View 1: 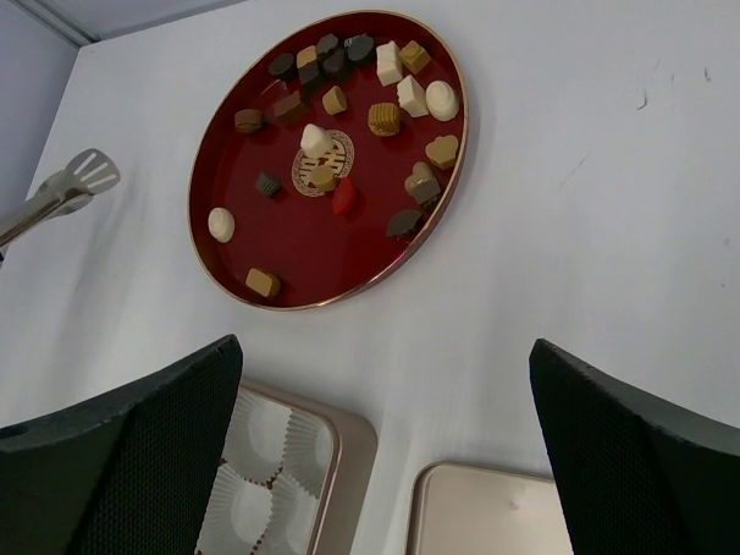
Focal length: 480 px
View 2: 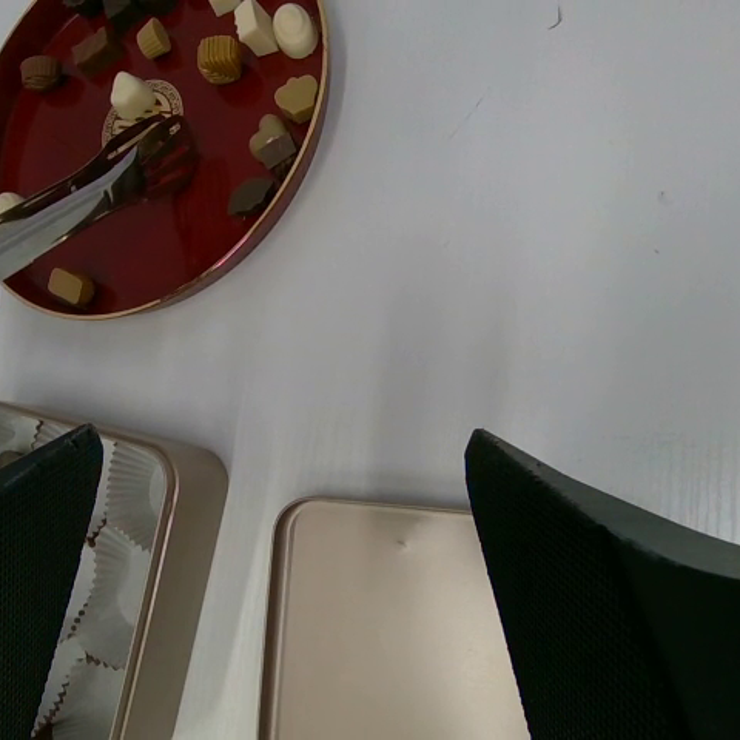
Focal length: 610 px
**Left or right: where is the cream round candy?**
left

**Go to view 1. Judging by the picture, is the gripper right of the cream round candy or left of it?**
right

